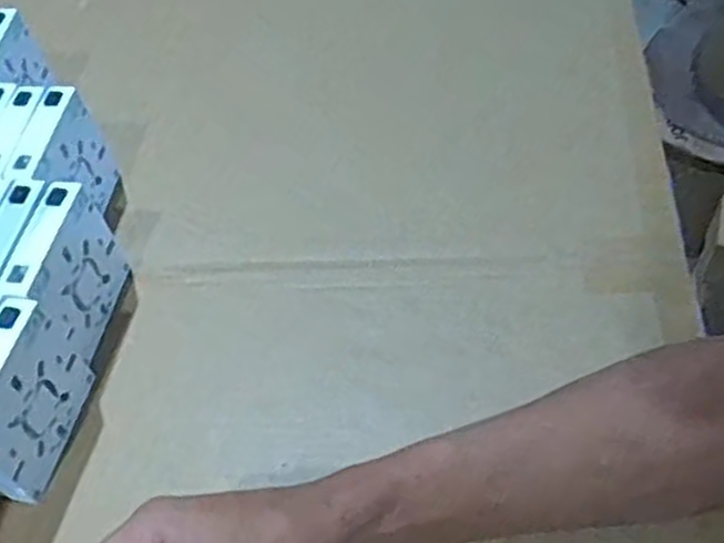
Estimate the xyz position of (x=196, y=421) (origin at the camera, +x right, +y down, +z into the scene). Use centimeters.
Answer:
(-10.1, 9.2, 48.6)

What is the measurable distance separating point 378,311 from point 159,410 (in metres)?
0.151

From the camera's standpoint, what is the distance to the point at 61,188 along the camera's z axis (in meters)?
0.497

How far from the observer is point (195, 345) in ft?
1.686

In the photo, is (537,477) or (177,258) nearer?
(537,477)

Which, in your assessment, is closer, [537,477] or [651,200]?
[537,477]

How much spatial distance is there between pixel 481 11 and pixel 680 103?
392 millimetres

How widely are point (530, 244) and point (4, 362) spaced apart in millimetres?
328

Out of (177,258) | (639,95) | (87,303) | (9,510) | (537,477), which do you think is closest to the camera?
(537,477)

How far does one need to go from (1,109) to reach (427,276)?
0.306 meters

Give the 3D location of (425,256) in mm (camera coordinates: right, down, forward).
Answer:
(43, -10, 540)

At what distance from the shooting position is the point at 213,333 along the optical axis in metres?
0.519

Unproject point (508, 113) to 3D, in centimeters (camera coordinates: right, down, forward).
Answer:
(11.3, -12.2, 61.6)

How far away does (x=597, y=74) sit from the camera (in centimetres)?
65.3

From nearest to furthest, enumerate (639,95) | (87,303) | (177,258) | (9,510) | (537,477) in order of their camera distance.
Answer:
(537,477)
(9,510)
(87,303)
(177,258)
(639,95)

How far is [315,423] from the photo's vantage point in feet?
1.584

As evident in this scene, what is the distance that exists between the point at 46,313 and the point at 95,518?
4.76 inches

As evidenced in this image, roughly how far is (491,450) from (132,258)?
1.017 ft

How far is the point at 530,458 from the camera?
1.232 ft

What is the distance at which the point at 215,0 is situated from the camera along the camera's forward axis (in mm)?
836

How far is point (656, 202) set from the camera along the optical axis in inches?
21.37

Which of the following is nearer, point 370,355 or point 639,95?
point 370,355

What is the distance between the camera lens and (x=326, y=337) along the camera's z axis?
0.514m
